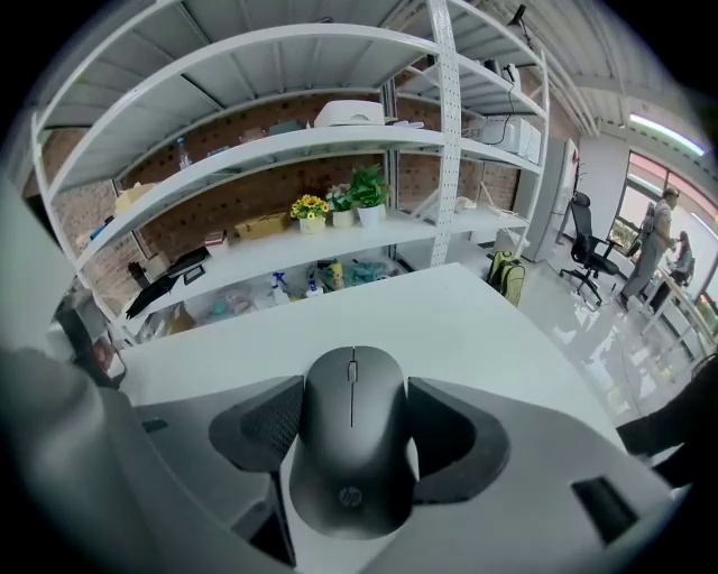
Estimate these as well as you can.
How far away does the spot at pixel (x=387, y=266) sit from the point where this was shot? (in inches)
47.2 in

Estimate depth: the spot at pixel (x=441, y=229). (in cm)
76.3 cm

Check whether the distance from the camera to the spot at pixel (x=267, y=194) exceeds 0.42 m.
yep

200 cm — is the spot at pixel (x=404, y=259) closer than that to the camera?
yep

